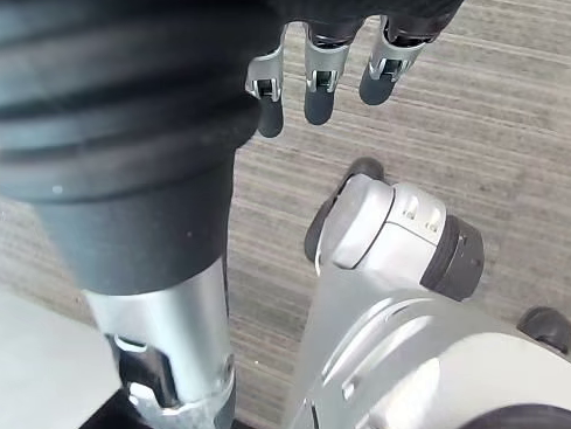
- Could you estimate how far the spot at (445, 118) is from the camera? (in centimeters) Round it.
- The depth is 60 cm.
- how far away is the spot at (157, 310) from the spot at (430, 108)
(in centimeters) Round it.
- approx 62 cm
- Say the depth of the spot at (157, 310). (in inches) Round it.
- The depth is 3 in.
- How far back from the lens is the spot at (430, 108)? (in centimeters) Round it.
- About 60 cm.
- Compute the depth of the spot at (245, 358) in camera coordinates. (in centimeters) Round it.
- The camera is 65 cm from the spot at (245, 358).
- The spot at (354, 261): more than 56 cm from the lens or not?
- No.
